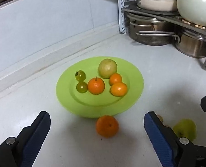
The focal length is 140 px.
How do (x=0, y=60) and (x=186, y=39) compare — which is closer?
(x=0, y=60)

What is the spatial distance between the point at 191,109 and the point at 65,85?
12.59 inches

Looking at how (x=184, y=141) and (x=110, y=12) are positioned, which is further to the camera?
(x=110, y=12)

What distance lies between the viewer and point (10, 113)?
30.6 centimetres

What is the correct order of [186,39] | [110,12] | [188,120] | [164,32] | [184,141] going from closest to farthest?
[184,141] → [188,120] → [186,39] → [164,32] → [110,12]

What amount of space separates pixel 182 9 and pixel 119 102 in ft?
1.10

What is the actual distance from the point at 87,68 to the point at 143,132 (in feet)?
0.79

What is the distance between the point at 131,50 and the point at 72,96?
0.27 m

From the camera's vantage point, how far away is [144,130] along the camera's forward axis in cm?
25.4

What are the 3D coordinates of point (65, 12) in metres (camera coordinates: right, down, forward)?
(-0.124, -0.235, 0.402)

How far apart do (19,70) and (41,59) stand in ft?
0.27

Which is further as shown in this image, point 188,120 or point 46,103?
point 46,103

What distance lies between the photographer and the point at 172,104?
0.952 ft

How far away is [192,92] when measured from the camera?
306 mm

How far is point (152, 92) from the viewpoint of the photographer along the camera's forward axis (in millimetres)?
324

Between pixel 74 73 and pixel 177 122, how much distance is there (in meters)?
0.29

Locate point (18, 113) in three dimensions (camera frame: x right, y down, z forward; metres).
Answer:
(-0.217, 0.080, 0.305)

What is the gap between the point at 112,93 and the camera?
12.15 inches

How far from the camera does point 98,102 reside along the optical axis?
311mm

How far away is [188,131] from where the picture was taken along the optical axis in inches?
7.64

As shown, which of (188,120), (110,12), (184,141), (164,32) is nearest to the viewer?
(184,141)

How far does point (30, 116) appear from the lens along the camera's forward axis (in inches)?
11.71

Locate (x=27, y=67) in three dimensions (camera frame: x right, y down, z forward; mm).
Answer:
(-245, -49, 400)
